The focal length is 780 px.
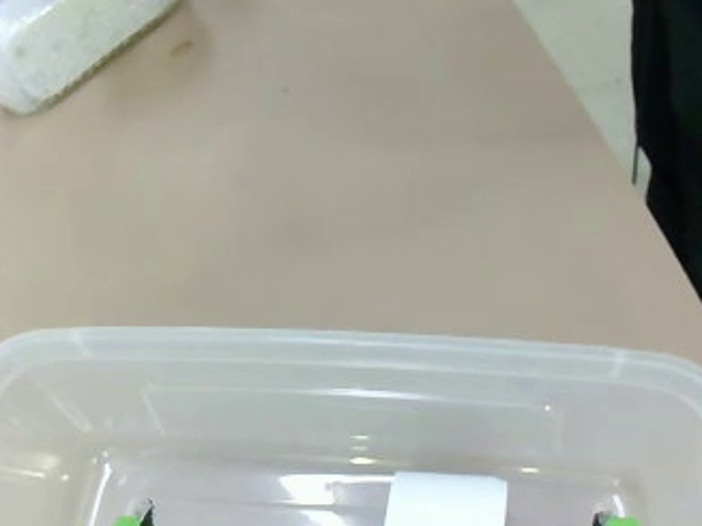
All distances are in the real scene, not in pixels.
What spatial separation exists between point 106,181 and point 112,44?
123 millimetres

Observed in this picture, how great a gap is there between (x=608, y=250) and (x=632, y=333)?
2.10 inches

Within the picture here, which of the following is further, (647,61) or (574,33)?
(574,33)

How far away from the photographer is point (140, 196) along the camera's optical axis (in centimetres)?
48.8

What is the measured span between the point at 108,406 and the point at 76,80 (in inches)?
11.77

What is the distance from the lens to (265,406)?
34.8cm

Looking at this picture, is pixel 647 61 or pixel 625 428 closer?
pixel 625 428

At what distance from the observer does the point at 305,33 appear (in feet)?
1.802

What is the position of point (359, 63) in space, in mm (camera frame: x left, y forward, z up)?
(-6, 526, 138)

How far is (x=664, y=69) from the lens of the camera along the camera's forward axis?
27.80 inches

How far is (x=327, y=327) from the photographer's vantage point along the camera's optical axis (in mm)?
424

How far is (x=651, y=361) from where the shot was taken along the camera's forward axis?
0.936 ft

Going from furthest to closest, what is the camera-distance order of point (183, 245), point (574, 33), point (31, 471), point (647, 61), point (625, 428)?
1. point (574, 33)
2. point (647, 61)
3. point (183, 245)
4. point (31, 471)
5. point (625, 428)

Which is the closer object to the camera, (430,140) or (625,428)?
(625,428)

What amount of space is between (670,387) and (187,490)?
0.795ft

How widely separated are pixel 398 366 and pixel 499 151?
0.211 metres

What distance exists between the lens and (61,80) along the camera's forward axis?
0.534 meters

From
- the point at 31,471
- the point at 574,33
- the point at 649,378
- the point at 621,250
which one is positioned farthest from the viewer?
the point at 574,33

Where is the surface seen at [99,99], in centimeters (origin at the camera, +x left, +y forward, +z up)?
(18.2, 54.2, 12.1)

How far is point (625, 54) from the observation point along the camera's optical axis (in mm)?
1703

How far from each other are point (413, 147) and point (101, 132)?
0.714ft

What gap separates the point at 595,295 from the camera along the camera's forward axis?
415mm

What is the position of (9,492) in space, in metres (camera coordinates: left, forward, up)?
(0.163, 0.337, -0.108)
